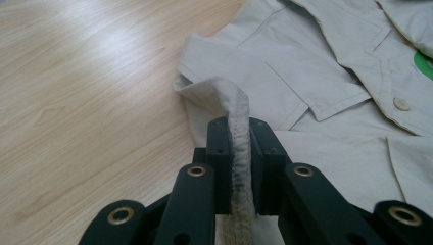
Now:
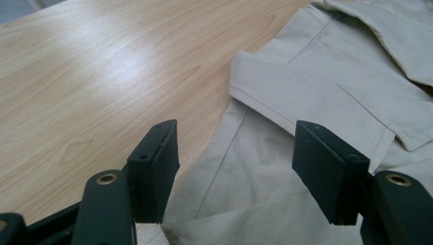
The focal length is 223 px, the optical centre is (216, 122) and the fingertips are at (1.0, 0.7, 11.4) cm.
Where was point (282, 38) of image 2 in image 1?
[236, 23]
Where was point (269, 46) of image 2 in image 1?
[224, 30]
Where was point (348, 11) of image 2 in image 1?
[297, 1]
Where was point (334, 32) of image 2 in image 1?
[283, 18]
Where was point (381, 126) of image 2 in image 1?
[298, 99]
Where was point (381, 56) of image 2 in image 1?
[321, 43]
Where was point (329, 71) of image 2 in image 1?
[272, 55]
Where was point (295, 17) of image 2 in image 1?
[248, 4]
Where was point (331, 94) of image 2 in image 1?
[258, 71]
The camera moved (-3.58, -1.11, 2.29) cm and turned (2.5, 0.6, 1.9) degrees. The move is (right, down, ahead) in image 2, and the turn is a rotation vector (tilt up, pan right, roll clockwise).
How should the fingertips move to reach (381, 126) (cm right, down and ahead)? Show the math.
In image 1: (298, 99)
Lens distortion: small
Corrected for the turn = (298, 99) rotated by (-2.5, -0.6, -1.9) degrees = (294, 106)
Shift in x = 294 - 381 = -87 px
Pixels from centre = 294 - 216 = 78 px
Depth = (focal length · move right - pixels from centre · move ahead) / shift = (223 · (-3.58) - 78 · 2.29) / (-87) = (-798.34 - 178.62) / (-87) = -976.96 / (-87) = 11.2 cm
Right of the camera = (x - centre x) · depth / focal length = (381 - 216) · 11.2 / 223 = 8.3 cm
Down from the camera = (y - centre y) · depth / focal length = (126 - 122) · 11.2 / 223 = 0.2 cm
From the fingertips = (right, down, depth) - fingertips = (8.3, 0.2, 11.2) - (1.0, 0.7, 11.4) = (7.3, -0.5, -0.2) cm
Would the fingertips close on that exact spot? no
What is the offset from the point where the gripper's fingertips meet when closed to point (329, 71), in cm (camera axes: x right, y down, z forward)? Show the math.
In image 1: (272, 55)
Lens distortion: small
Corrected for the turn = (272, 55) rotated by (-2.5, -0.6, -1.9) degrees = (267, 64)
Shift in x = 267 - 329 = -62 px
Pixels from centre = 267 - 216 = 51 px
Depth = (focal length · move right - pixels from centre · move ahead) / shift = (223 · (-3.58) - 51 · 2.29) / (-62) = (-798.34 - 116.79) / (-62) = -915.13 / (-62) = 14.8 cm
Right of the camera = (x - centre x) · depth / focal length = (329 - 216) · 14.8 / 223 = 7.5 cm
Down from the camera = (y - centre y) · depth / focal length = (71 - 122) · 14.8 / 223 = -3.4 cm
From the fingertips = (right, down, depth) - fingertips = (7.5, -3.4, 14.8) - (1.0, 0.7, 11.4) = (6.5, -4.1, 3.4) cm
Would the fingertips close on that exact spot? no
